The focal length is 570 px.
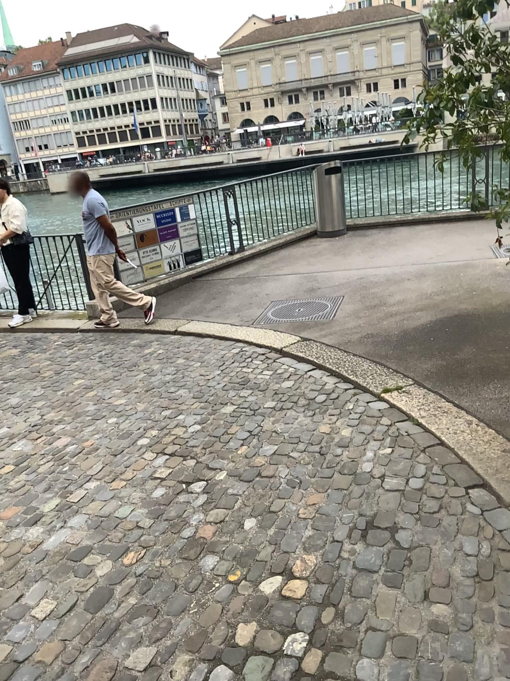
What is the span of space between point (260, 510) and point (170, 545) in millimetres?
450

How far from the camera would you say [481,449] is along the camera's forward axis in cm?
296

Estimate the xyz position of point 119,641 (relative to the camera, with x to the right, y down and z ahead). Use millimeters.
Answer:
(-479, 1097, 2018)

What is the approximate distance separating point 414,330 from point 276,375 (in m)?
1.26

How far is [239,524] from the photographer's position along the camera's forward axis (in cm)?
260

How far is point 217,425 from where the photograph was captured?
368 centimetres

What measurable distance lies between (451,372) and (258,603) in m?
2.39

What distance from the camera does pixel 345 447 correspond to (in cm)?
319

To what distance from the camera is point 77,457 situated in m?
3.45

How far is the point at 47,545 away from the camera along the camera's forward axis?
2617mm

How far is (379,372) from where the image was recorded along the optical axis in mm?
4176

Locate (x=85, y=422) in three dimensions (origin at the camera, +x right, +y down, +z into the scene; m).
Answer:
(-1.18, 0.63, 3.96)

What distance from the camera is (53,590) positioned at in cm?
232

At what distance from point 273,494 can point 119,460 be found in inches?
41.3

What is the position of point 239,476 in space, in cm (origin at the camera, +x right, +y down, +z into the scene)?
(-8, 77, 303)

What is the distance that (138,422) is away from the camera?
152 inches
